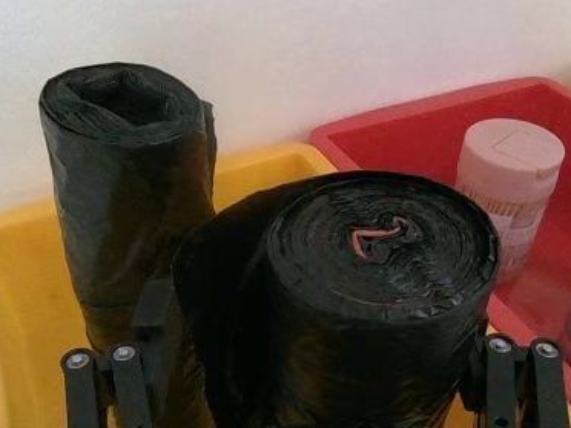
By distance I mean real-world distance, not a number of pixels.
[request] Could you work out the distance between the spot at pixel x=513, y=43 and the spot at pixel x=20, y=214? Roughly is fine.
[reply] 318 mm
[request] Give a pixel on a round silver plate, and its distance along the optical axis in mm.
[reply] No round silver plate in view
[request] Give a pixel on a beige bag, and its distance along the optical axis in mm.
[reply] No beige bag visible
